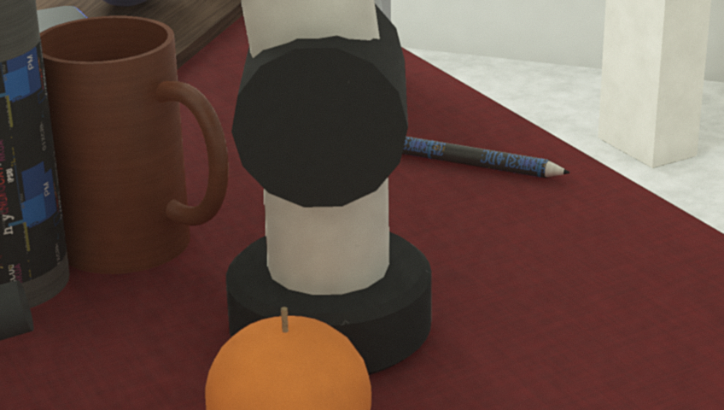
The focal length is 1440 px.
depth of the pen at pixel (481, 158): 0.84 meters
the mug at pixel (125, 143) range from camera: 0.71 meters
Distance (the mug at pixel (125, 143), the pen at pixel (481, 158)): 0.23 meters
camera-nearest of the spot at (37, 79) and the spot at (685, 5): the spot at (37, 79)
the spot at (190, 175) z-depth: 0.85 meters
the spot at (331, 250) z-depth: 0.64 meters
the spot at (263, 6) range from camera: 0.59 meters
